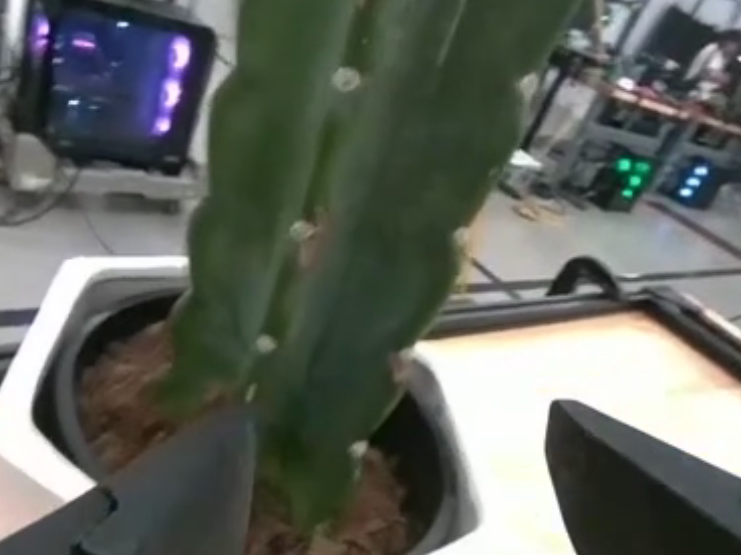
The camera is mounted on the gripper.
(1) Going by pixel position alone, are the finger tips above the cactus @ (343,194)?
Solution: No.
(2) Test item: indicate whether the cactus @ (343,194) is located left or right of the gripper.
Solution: Left, no doubt.
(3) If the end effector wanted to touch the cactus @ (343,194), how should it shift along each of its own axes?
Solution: The gripper should go 1.1 centimeters left, 3.6 centimeters up and 2.5 centimeters forward.
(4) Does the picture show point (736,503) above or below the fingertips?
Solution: In the picture, point (736,503) is below the fingertips.
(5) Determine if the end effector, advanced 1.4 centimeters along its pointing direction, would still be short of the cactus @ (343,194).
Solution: yes
